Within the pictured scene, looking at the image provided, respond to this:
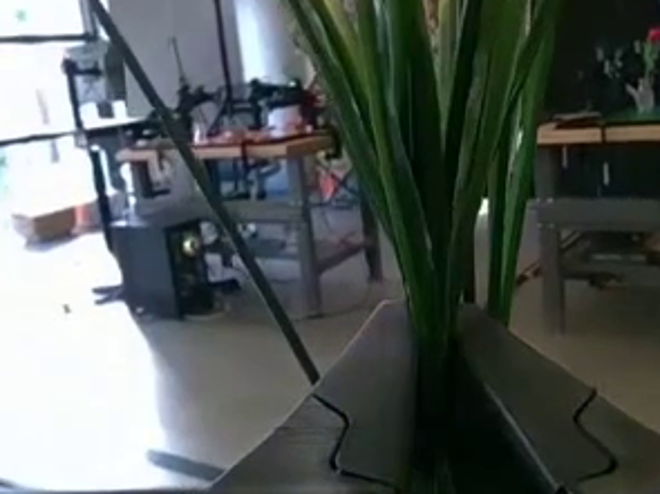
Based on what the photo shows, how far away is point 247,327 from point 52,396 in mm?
927

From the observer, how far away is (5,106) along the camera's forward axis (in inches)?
200.08

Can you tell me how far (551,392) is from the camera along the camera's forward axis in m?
0.07

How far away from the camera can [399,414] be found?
0.07 meters

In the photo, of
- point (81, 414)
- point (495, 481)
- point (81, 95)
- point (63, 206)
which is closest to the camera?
point (495, 481)

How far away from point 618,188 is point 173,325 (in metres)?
2.25

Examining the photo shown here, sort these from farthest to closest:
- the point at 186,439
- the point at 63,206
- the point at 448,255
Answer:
the point at 63,206 > the point at 186,439 > the point at 448,255

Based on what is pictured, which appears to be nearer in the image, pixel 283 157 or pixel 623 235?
pixel 623 235

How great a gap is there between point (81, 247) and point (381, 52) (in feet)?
17.68

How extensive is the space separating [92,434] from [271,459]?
2.83m

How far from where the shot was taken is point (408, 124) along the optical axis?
0.316 ft

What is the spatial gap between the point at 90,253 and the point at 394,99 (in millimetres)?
5282

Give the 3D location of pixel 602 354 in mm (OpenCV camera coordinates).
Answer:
(1065, 417, 2787)

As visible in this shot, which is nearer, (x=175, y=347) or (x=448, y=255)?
(x=448, y=255)

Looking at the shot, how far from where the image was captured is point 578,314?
3203 millimetres

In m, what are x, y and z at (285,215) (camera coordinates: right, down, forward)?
(-0.221, -0.164, 3.743)

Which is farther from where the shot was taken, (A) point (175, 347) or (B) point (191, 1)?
(B) point (191, 1)

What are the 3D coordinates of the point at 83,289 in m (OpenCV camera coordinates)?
(-1.470, 0.251, 4.479)

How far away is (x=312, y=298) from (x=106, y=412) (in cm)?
119.1

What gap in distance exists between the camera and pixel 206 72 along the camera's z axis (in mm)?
4890

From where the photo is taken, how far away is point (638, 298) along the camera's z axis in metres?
3.29

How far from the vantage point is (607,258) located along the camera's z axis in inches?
124.62

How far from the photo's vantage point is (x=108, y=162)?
430.9 cm
